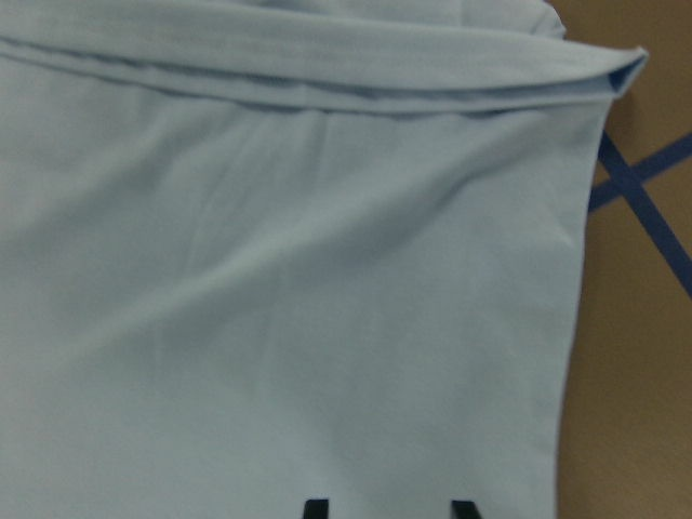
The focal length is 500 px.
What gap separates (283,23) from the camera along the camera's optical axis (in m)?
0.273

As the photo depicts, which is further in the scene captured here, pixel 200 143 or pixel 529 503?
pixel 200 143

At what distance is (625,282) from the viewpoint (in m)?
0.242

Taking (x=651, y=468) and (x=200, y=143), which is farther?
(x=200, y=143)

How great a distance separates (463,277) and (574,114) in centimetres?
9.9

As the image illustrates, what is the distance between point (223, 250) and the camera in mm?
272

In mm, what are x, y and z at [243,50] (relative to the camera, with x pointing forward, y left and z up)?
(280, 58, 116)

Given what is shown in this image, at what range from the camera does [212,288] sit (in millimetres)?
270

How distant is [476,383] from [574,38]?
18.5cm

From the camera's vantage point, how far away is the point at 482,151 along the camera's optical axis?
0.252 metres

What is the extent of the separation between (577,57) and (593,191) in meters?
0.066

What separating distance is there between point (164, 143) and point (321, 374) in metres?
0.157

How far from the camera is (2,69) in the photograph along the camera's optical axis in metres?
0.305

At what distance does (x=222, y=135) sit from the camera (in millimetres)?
279

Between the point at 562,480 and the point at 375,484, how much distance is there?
0.286 ft

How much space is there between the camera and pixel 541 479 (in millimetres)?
234

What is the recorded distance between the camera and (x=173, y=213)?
0.278 m

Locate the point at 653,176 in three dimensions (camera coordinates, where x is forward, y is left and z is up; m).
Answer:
(0.245, -0.150, 0.040)

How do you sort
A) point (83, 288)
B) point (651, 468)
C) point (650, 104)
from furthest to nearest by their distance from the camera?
point (83, 288)
point (650, 104)
point (651, 468)

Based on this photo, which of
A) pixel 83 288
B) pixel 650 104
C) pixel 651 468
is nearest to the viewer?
pixel 651 468

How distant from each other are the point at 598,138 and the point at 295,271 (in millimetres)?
167

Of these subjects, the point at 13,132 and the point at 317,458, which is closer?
the point at 317,458

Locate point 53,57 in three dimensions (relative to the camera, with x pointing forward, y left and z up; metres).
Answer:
(0.301, 0.177, 0.121)
